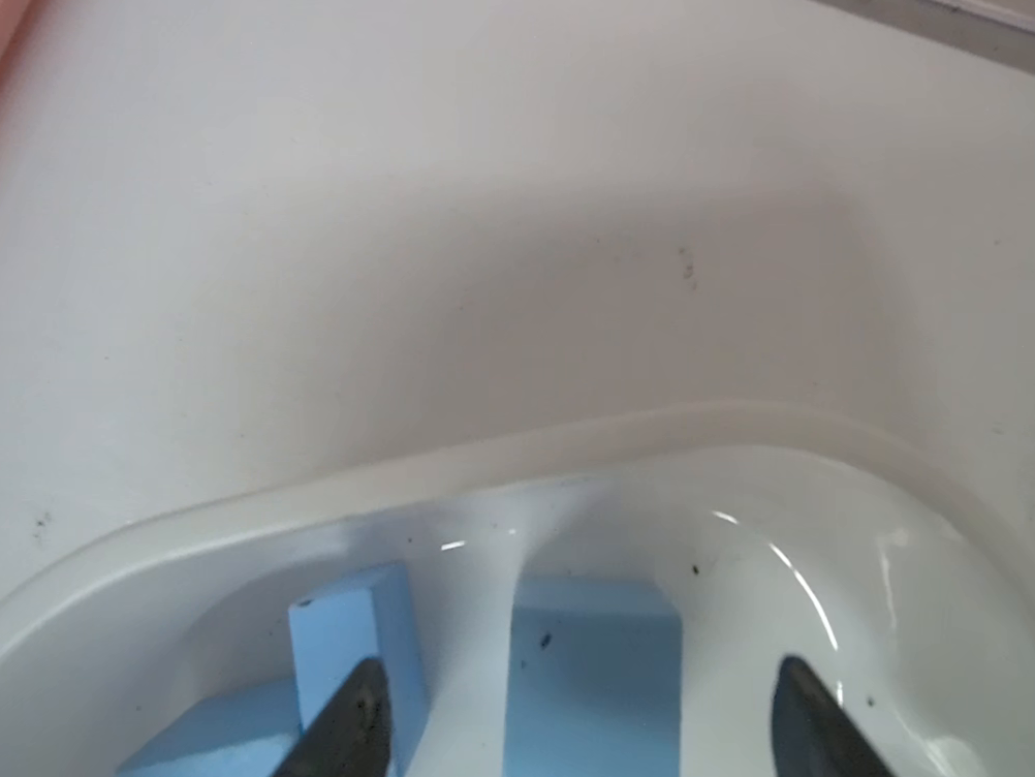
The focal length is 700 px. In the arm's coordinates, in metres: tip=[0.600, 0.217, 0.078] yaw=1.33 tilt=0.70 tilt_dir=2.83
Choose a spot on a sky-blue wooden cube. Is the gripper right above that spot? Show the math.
Sky-blue wooden cube: at (590, 705)
Going straight down, the gripper lands at: (578, 649)
Gap right in the image ≈ 0.002 m
Gap up in the image ≈ -0.008 m
Image right, in the arm's axes = (cos(yaw), sin(yaw)) = (cos(1.33), sin(1.33)) = (0.238, 0.971)
Image up, in the arm's axes = (-sin(yaw), cos(yaw)) = (-0.971, 0.238)
Move = gap right × image right + gap up × image up = 0.002 × (0.238, 0.971) + (-0.008) × (-0.971, 0.238) = (0.008, 0.000) m
New position = tip + move = (0.600, 0.217) + (0.008, 0.000) = (0.608, 0.217) m
Length of the move = √(0.008² + 0.000²) = 0.008 m
Lined up (within 0.02 m)? 0.008 < 0.02, so yes
